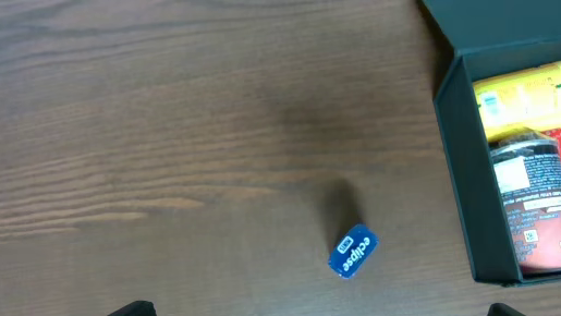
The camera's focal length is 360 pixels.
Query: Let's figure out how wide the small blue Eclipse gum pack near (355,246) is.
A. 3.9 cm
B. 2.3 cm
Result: B
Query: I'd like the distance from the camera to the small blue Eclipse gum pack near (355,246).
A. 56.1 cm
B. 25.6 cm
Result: B
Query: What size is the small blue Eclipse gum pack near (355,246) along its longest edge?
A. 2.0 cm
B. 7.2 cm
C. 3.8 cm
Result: C
